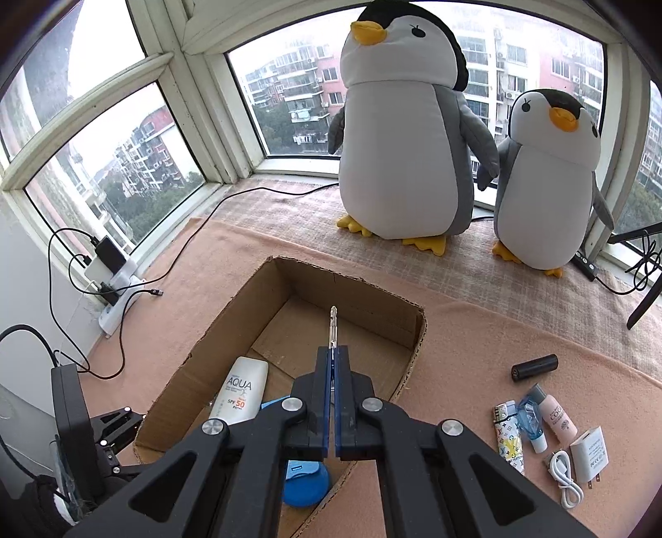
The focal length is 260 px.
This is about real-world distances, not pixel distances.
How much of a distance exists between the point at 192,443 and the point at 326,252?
0.964 feet

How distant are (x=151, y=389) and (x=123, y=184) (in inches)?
16.24

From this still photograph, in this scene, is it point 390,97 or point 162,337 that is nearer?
point 390,97

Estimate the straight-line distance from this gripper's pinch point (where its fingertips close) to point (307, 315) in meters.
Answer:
0.144

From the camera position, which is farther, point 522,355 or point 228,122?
point 228,122

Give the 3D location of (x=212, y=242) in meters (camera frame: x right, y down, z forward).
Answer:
(-0.209, -0.079, 0.409)

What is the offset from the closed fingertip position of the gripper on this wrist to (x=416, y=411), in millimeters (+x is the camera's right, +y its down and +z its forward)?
(72, 71, 65)

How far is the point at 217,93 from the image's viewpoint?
0.372 m

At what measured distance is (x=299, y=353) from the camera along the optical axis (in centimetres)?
24.5

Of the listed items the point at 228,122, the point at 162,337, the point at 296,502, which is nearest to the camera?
the point at 296,502

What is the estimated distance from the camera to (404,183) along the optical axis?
0.813ft

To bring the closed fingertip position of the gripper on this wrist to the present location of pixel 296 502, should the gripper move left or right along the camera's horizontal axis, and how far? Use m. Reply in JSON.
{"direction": "left", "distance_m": 0.029}

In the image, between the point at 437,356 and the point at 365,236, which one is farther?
the point at 365,236

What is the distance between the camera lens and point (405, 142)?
0.216 metres

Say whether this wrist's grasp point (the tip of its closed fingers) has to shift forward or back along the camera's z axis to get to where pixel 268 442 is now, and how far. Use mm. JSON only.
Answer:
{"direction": "back", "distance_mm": 69}

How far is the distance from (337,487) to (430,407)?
0.366 ft

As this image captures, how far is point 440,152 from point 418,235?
0.357ft

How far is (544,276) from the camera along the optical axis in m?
0.236

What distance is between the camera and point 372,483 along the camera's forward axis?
0.539 feet

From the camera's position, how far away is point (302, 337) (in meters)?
0.255

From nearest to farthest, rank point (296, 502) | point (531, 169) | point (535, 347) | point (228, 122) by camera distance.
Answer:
point (296, 502) < point (531, 169) < point (535, 347) < point (228, 122)

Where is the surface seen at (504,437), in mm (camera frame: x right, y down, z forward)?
(145, 125, 150)

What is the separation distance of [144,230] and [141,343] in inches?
10.94

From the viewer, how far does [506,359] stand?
7.76 inches

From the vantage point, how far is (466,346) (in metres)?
0.217

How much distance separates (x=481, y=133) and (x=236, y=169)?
51.2 centimetres

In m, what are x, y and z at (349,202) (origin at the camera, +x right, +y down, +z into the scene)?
(0.023, -0.109, 0.314)
